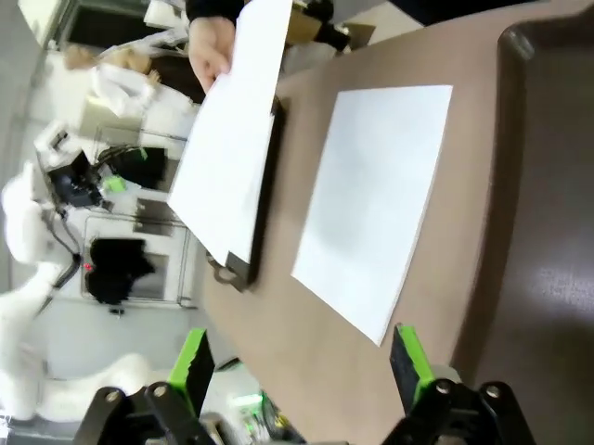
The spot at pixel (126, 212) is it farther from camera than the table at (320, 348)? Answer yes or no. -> Yes
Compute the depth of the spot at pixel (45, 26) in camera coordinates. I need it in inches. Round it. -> 107 inches
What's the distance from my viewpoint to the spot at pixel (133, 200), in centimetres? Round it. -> 403 centimetres
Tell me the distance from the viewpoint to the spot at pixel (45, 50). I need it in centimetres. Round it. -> 300 centimetres
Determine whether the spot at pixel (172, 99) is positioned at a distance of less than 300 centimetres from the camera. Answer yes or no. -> Yes
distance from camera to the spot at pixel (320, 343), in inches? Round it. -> 18 inches
